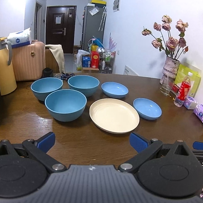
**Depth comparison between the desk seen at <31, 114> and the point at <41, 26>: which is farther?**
the point at <41, 26>

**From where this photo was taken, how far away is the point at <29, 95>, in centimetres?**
roughly 51.4 centimetres

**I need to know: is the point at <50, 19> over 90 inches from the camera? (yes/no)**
yes

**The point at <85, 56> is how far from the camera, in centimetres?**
roughly 225.9 centimetres

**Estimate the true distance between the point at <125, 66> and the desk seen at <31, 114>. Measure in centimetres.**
roughly 162.7 centimetres

